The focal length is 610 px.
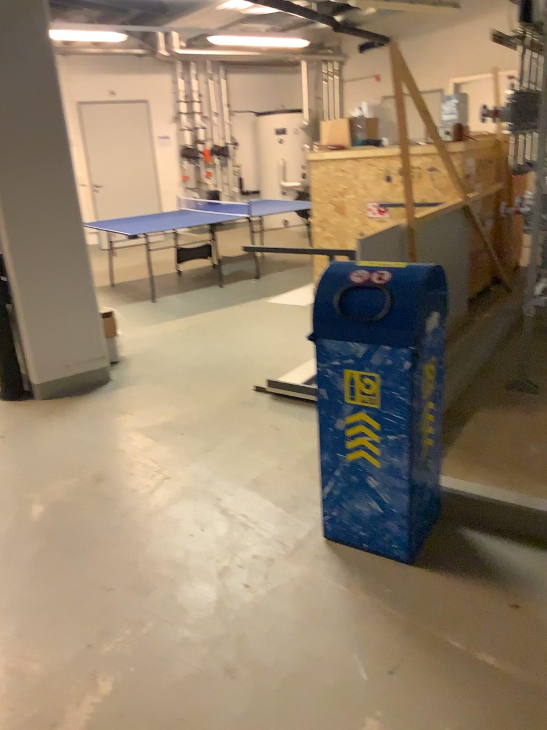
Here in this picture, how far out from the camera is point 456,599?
2.07 metres

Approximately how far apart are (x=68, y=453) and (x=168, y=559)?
3.91ft

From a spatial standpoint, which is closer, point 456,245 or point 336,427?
point 336,427

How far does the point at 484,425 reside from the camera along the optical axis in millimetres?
3281

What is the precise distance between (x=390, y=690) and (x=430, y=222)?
10.8ft

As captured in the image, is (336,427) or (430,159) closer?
(336,427)

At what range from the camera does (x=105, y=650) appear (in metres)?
1.96

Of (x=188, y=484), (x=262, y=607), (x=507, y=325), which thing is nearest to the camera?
(x=262, y=607)

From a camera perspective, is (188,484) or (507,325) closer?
(188,484)

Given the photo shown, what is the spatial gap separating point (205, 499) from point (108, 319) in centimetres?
198

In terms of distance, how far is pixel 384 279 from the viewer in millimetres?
2000

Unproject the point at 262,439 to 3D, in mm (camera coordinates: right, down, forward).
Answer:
(-55, 445, 3291)

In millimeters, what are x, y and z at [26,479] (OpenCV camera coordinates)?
(-1230, 608, 3029)

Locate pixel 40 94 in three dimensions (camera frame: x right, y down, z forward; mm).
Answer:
(-1359, -1536, 3551)

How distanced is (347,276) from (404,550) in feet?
3.40

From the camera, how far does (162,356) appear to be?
4.74m

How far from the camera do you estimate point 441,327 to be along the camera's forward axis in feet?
6.63

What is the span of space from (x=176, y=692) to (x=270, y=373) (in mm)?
2555

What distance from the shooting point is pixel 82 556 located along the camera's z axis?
7.94 feet

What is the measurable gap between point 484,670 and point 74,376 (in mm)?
3142

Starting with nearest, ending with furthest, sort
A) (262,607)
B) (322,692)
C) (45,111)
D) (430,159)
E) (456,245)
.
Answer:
1. (322,692)
2. (262,607)
3. (45,111)
4. (456,245)
5. (430,159)

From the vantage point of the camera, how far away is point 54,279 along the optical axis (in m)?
3.86

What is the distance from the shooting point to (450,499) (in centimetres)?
245
